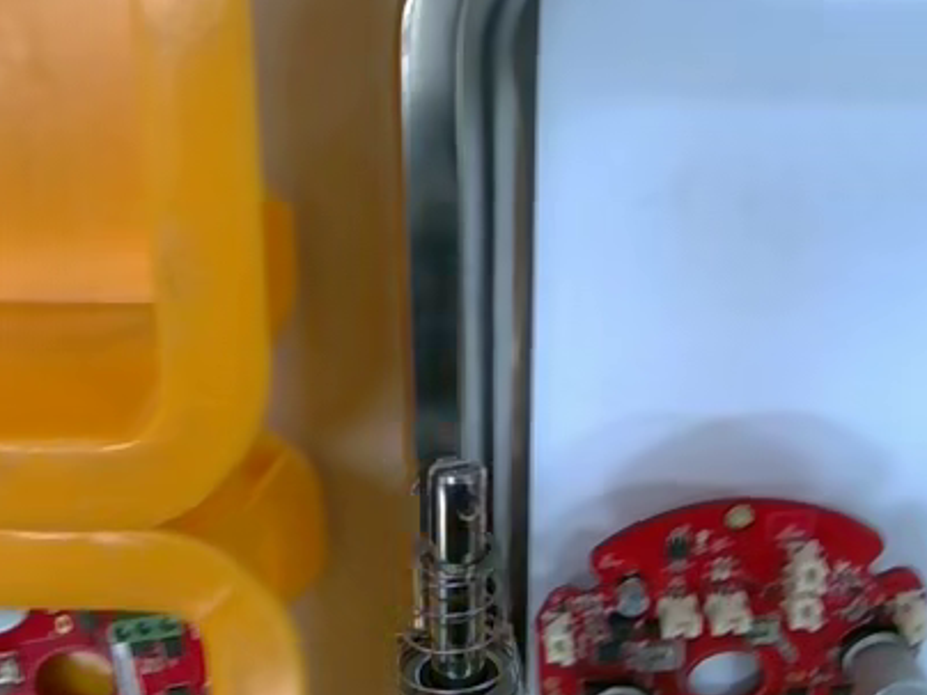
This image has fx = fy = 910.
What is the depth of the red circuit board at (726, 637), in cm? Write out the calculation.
Actual span ≈ 8.8 cm
Endpoints: (538, 637), (921, 637)
Span in pixels = 921 − 538 = 383 px
Depth = focal length × actual span ÷ span in pixels = 910 × 8.8 ÷ 383 = 20.9 cm
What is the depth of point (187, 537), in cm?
14.2
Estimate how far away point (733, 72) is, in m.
0.186
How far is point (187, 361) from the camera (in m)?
0.133
